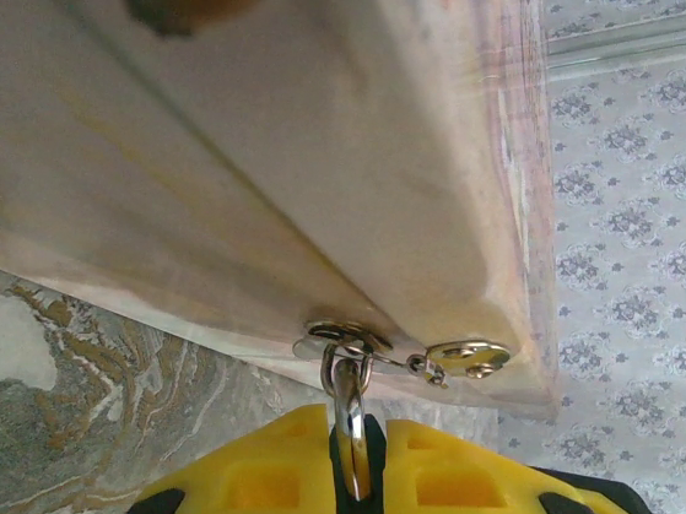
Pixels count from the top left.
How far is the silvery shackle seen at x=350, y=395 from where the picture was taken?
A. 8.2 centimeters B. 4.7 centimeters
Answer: A
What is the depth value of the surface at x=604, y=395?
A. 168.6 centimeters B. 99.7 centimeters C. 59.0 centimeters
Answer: C
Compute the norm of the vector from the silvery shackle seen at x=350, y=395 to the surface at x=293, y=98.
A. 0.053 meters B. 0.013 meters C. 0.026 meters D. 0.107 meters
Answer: A
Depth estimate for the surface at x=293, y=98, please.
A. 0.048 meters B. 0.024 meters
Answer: A
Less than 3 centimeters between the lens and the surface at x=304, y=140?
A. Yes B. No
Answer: B
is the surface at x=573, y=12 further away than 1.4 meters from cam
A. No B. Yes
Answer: A
